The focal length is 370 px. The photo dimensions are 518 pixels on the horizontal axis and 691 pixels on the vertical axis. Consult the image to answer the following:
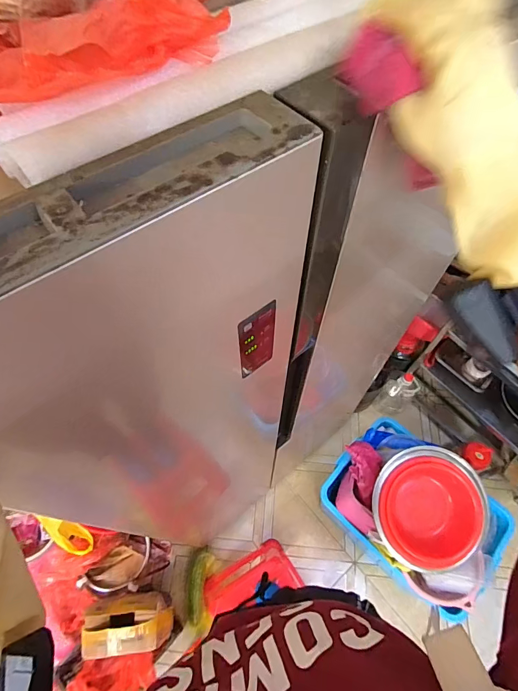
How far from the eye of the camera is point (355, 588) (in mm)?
1722

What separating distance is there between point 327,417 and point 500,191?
158.1 cm

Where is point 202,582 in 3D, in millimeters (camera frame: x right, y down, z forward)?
(-252, 1052, 1653)

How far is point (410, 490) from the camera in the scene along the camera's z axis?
1.459 m

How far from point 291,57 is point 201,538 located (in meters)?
1.794

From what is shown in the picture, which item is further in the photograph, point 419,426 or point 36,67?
point 419,426

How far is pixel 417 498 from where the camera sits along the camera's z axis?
1.442 meters

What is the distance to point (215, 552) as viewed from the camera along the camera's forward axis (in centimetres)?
170.7

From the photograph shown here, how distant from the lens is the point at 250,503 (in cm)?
180.3

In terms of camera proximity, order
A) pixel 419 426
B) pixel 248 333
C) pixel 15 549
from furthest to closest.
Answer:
pixel 419 426
pixel 248 333
pixel 15 549

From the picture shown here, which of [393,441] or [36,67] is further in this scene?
[393,441]

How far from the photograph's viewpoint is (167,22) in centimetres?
27.6

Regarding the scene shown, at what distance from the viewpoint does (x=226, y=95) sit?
29.9cm

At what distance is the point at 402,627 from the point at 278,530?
0.661 meters

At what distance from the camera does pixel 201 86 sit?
287mm

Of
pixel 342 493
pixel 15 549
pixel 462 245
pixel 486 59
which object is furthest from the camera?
pixel 342 493

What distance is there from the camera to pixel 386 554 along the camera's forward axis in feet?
4.534

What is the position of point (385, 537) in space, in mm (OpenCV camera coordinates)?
(447, 677, 1312)

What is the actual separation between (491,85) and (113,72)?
25.7 cm

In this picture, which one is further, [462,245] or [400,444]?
[400,444]

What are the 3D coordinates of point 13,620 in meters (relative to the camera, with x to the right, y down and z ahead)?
(-0.198, 0.222, 0.301)

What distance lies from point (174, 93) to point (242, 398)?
145.0 cm

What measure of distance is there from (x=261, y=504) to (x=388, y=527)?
69.0 centimetres
